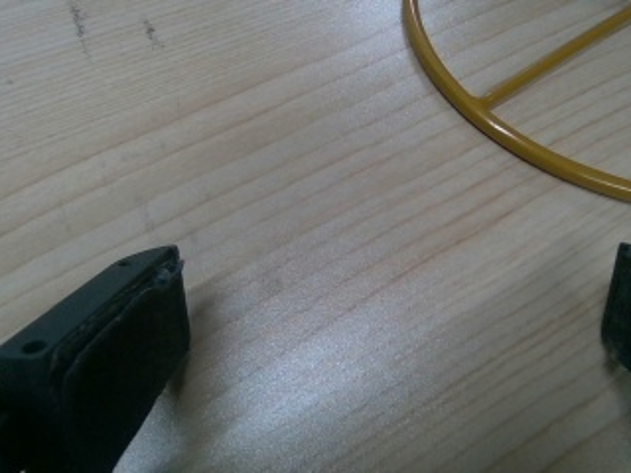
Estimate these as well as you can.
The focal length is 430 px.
camera to point (101,405) longer than camera to point (275,156)? (Y/N) Answer: N
What is the depth value of point (614,135)? (Unit: millimetres) Write numbers in words. Answer: one hundred twenty-nine millimetres
Seen from the camera, which is farther off, point (68,381) or point (18,150)? Answer: point (18,150)
How much is the distance from point (275,156) to point (54,203)? (Unit: millimetres) Write numbers in words. Answer: sixty-seven millimetres
Tell me the distance between point (68,381) and point (614,135). (Unit: millimetres) Write numbers in words. Answer: one hundred fifty-five millimetres
